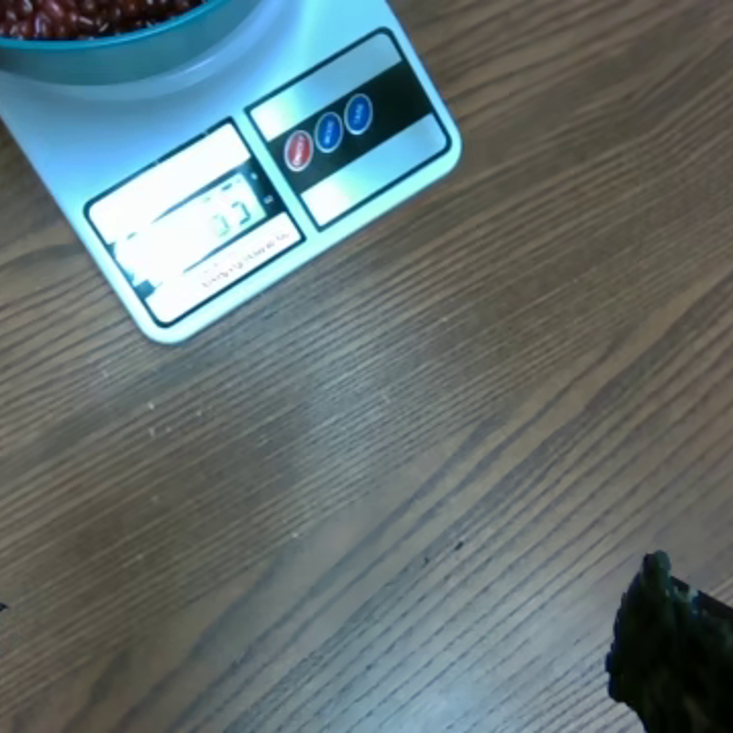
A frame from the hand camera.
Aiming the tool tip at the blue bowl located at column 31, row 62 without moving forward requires 3.3 inches left and 2.7 inches up.
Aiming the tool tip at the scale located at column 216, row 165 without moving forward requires 1.5 inches left and 1.2 inches up.
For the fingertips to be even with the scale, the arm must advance 7.7 inches.
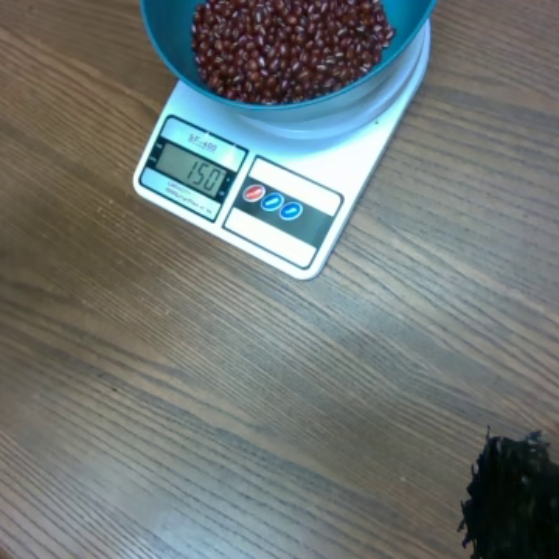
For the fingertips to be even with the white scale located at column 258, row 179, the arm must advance 10.7 inches.
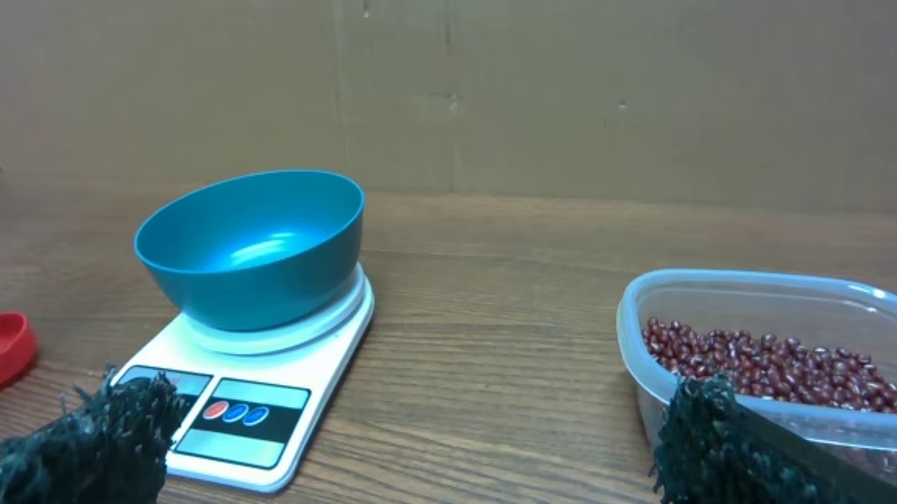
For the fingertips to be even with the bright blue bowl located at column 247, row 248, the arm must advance 12.8 inches.
